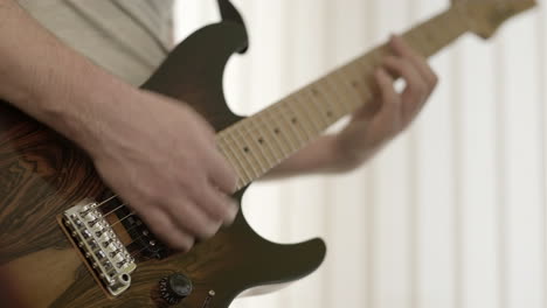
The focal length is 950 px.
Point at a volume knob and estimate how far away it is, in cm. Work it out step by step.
Position in the image: (175, 288)
Edges: (161, 295), (189, 280)
Apparent size = √((189 − 161)² + (295 − 280)²) = 32 px
Actual size ≈ 2.6 cm
Distance = focal length × actual size ÷ apparent size = 950 × 2.6 ÷ 32 = 77.2 cm
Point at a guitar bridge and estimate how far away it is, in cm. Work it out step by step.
Position in the image: (99, 246)
Edges: (75, 205), (126, 288)
Apparent size = √((126 − 75)² + (288 − 205)²) = 97 px
Actual size ≈ 7.9 cm
Distance = focal length × actual size ÷ apparent size = 950 × 7.9 ÷ 97 = 77.4 cm
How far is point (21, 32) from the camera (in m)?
0.776
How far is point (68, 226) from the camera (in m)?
0.759
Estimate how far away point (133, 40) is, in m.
0.962
